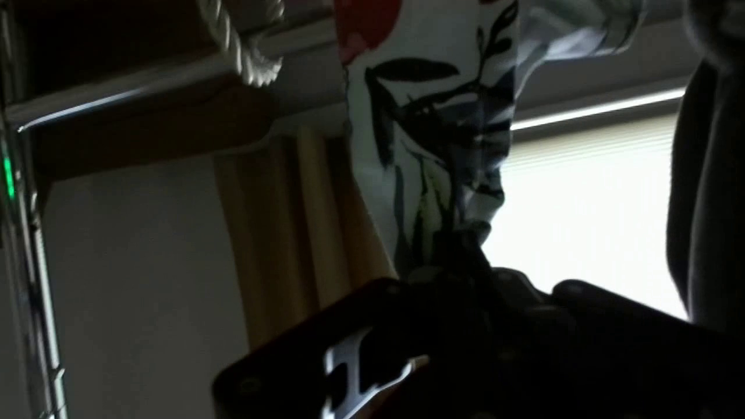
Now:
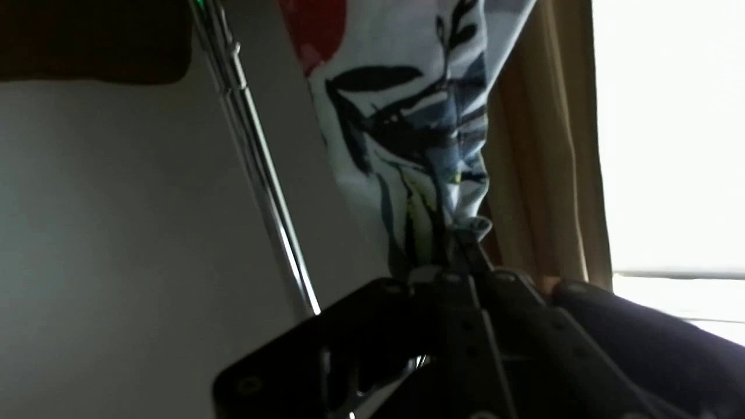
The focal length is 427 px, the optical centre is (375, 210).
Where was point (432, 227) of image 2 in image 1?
moved
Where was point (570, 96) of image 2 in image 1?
hidden
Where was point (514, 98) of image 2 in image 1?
hidden
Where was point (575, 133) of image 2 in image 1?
hidden
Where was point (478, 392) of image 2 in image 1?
on the gripper
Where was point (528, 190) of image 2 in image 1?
hidden
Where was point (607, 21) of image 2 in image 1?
hidden
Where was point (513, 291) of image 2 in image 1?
on the gripper
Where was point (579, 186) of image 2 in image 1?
hidden
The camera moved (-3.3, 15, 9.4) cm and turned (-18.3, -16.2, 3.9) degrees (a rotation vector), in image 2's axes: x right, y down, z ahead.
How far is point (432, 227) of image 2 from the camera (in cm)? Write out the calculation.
In image 1: it moved, so can't triangulate
Estimated depth: about 16.0 cm
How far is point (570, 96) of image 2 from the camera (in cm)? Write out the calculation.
In image 1: hidden, so can't triangulate
Estimated depth: about 93.4 cm
